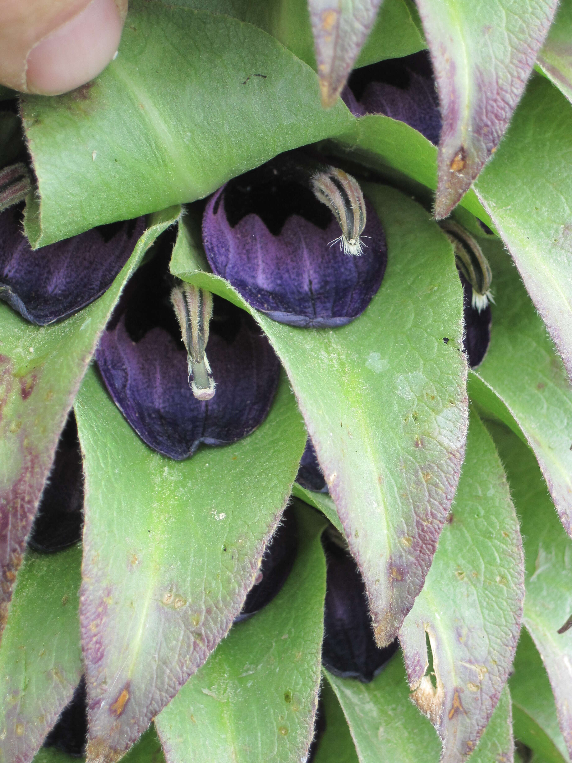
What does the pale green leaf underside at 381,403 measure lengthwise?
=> ~0.054 m
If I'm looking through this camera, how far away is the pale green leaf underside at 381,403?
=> ~0.136 m
